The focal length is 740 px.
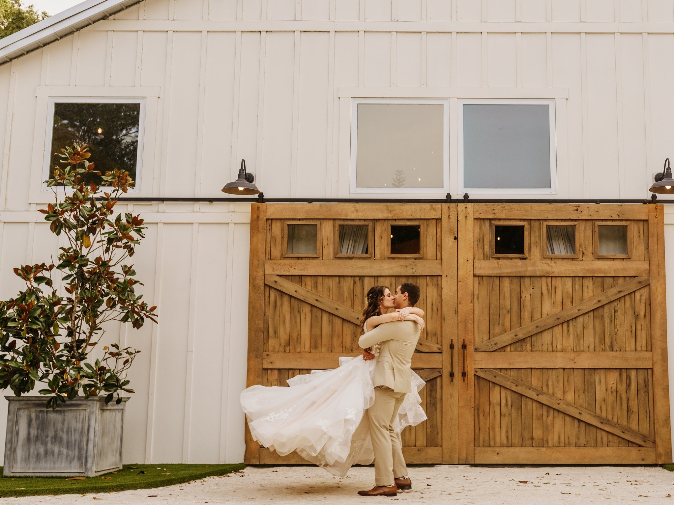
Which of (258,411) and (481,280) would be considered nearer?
(258,411)

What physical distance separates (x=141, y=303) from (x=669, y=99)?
5873 millimetres

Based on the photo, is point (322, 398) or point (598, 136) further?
point (598, 136)

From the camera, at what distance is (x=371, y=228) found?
7704 millimetres

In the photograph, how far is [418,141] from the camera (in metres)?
7.92

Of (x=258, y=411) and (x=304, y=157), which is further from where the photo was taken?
(x=304, y=157)

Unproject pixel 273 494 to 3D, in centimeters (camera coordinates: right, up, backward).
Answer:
(-49, -187, -575)

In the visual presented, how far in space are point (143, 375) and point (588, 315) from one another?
4.58m

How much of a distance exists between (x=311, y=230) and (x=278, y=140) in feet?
3.42

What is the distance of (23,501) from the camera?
5510mm

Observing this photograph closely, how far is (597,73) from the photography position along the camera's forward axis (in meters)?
7.90

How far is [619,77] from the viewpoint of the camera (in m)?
7.88

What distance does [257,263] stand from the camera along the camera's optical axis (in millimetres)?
7680

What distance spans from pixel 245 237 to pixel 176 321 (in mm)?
1121

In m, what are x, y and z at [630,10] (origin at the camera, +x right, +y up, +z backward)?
(3.18, 2.63, -7.98)

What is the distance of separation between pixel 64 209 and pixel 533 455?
5135 mm

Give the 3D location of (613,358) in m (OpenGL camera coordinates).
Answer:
(2.79, -1.07, -7.41)

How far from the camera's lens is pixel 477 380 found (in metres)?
7.45

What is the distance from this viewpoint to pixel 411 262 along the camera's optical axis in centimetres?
761

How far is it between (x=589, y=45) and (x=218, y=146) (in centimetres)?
414

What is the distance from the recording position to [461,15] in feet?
26.4
